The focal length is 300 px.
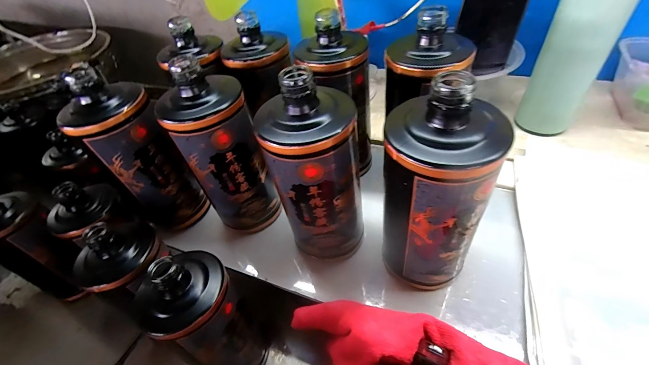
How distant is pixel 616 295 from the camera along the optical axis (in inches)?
10.22

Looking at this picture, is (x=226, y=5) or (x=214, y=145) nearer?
(x=214, y=145)

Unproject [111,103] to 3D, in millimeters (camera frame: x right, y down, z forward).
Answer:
(-205, -76, 285)

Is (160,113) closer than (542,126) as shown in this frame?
Yes

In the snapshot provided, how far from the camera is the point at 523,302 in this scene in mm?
268

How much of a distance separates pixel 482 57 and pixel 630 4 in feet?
0.47

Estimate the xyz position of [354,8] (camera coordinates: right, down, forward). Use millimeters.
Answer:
(49, -279, 475)

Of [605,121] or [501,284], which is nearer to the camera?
[501,284]

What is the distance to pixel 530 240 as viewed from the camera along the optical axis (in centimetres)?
30.2

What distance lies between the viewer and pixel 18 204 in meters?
0.38

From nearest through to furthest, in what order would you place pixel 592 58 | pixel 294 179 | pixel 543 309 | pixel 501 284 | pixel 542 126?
pixel 294 179 < pixel 543 309 < pixel 501 284 < pixel 592 58 < pixel 542 126

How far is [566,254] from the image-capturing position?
0.951ft

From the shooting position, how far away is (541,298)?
0.26 meters

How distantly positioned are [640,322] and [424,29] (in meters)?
0.30

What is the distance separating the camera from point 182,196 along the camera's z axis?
0.36 m

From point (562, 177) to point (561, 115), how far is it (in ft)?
0.30

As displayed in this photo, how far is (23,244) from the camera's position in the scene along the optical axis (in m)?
0.38

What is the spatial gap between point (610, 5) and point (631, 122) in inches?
7.13

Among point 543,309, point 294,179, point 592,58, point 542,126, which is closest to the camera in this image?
point 294,179

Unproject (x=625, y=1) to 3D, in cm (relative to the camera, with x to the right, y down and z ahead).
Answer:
(29.6, -17.8, 29.2)

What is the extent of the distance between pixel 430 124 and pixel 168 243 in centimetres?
33.0

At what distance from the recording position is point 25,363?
0.40m

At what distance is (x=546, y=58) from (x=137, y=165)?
48.2cm
